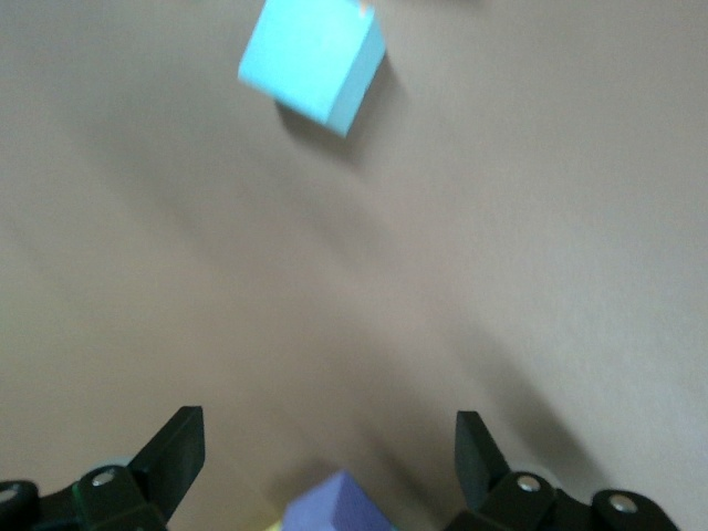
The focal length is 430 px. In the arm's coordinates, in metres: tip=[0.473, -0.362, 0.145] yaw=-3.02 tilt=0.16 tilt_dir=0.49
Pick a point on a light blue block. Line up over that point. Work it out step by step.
Light blue block: at (313, 55)
Where the gripper would land: (374, 325)
Gap right in the picture ≈ -0.023 m
Gap up in the picture ≈ 0.168 m
Picture right, in the arm's axes = (cos(yaw), sin(yaw)) = (cos(-3.02), sin(-3.02)) = (-0.993, -0.121)
Picture up, in the arm's axes = (-sin(yaw), cos(yaw)) = (0.121, -0.993)
Move = gap right × picture right + gap up × picture up = -0.023 × (-0.993, -0.121) + 0.168 × (0.121, -0.993) = (0.043, -0.164) m
New position = tip + move = (0.473, -0.362) + (0.043, -0.164) = (0.516, -0.526) m
Length of the move = √(0.043² + (-0.164)²) = 0.170 m
Already lined up (within 0.02 m)? 0.170 ≥ 0.02, so no
